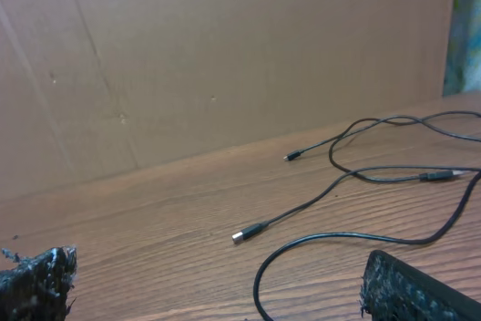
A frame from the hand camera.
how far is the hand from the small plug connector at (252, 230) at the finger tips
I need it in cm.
Approximately 29.2 cm.
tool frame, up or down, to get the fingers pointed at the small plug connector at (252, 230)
Down.
